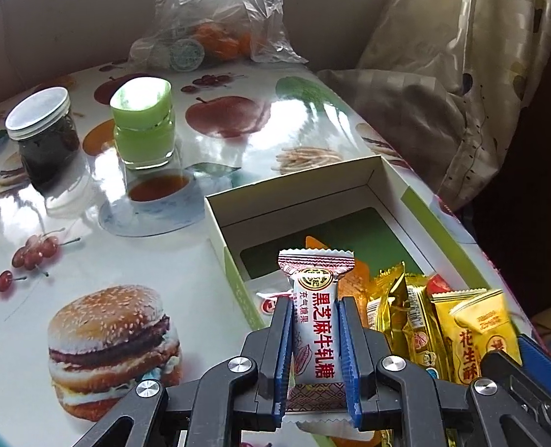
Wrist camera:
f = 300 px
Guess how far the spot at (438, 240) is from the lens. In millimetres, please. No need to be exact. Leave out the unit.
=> 201
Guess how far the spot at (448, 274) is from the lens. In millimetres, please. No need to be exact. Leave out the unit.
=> 199
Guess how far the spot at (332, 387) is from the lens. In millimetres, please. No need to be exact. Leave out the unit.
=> 96
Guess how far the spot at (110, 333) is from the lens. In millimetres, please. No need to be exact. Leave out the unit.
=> 158
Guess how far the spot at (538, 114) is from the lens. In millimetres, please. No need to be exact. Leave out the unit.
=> 525
